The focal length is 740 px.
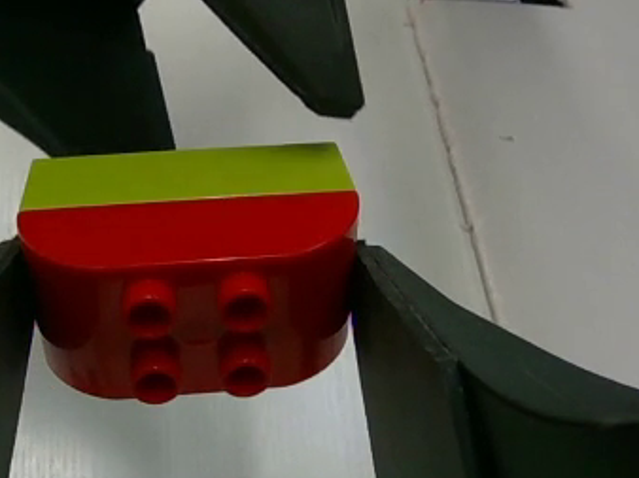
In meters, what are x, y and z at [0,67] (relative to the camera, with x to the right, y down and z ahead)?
(-0.082, -0.044, 0.180)

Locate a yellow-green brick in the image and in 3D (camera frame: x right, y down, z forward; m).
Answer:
(186, 174), at (-0.026, -0.012, 0.141)

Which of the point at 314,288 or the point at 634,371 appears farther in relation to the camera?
the point at 634,371

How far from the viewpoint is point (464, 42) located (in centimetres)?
53.0

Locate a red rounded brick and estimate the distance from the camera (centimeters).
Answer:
[188, 301], 12.7 centimeters

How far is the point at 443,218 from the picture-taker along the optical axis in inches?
18.14

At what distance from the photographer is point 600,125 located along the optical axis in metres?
0.525

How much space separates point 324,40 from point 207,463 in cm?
26.7

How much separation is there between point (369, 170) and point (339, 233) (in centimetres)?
33.4

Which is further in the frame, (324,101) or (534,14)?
(534,14)

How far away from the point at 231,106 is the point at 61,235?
13.38 inches

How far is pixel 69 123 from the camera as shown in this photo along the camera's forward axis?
18.6 cm

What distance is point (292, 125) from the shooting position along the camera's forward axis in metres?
0.462

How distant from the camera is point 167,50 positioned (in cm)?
46.3

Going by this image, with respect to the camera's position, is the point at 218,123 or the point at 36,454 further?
the point at 218,123

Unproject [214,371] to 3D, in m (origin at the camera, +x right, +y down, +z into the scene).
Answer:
(-0.019, 0.024, 0.136)

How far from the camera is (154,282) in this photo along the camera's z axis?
12.3 centimetres

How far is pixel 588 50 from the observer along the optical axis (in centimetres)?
55.8

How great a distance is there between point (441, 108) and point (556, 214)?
98 millimetres
